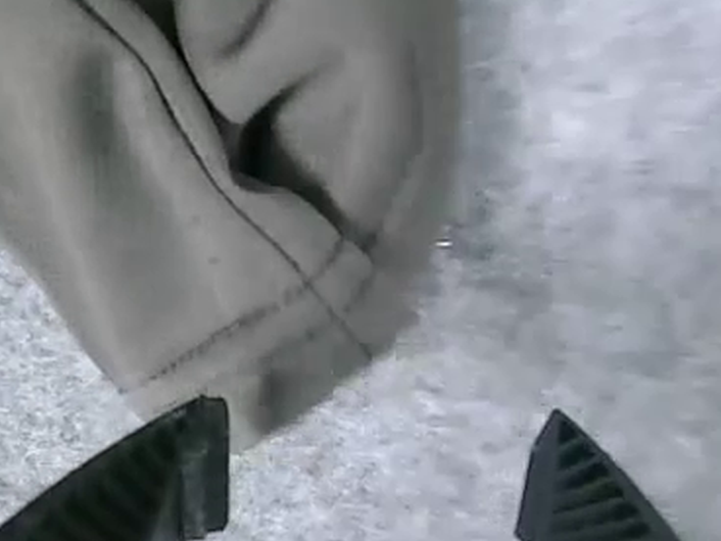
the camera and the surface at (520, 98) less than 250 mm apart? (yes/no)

yes

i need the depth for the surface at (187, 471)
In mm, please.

approx. 117 mm

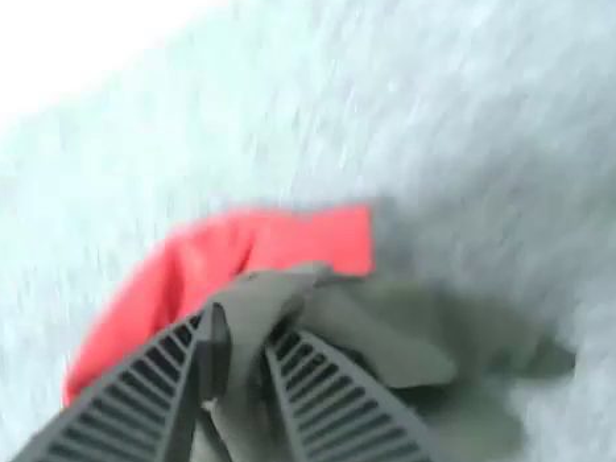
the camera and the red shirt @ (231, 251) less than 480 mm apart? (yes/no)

yes

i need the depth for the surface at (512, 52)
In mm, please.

approx. 322 mm

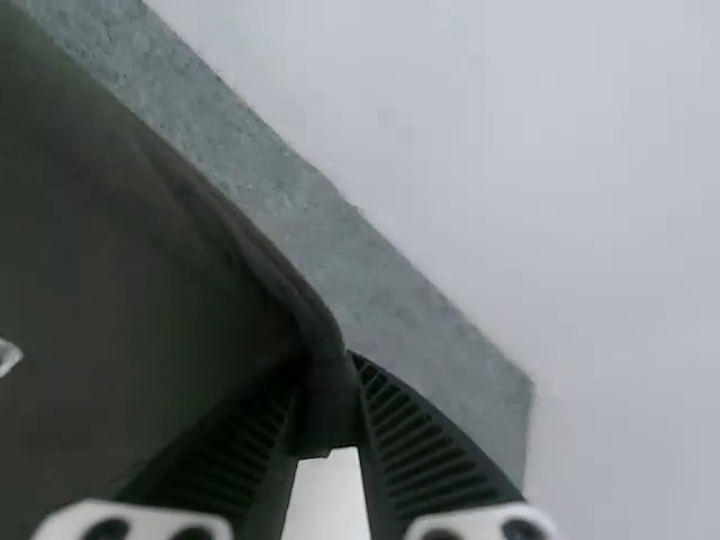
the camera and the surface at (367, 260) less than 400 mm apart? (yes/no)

no

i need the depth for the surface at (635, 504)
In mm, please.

approx. 562 mm

